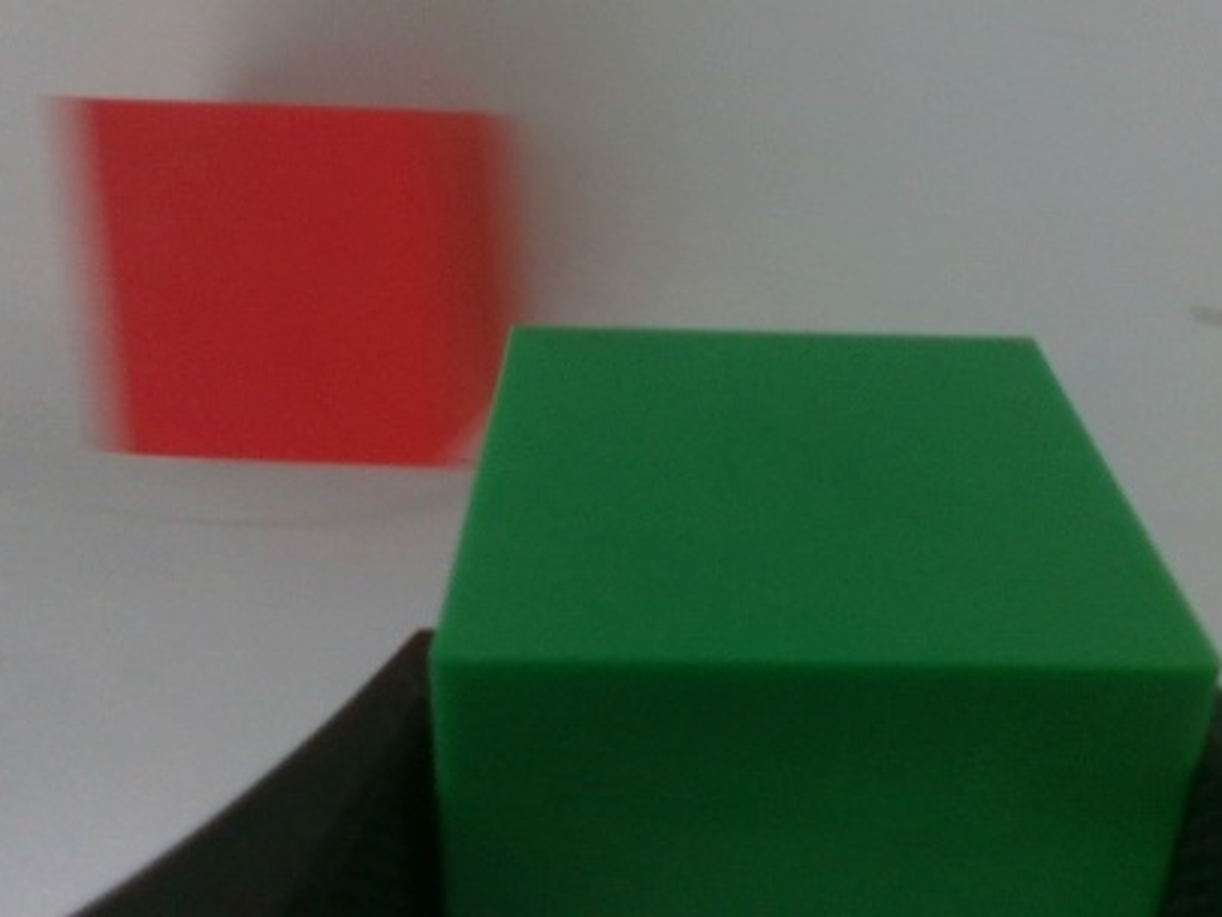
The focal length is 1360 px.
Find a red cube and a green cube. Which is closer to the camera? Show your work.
Red cube: pixel (291, 221), depth ~ 18.7 cm
Green cube: pixel (828, 662), depth ~ 9.0 cm
Comparison: 9.0 < 18.7
Closer to the camera: green cube
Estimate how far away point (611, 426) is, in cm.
11.7
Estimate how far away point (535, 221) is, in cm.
24.1
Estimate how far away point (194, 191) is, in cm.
18.6
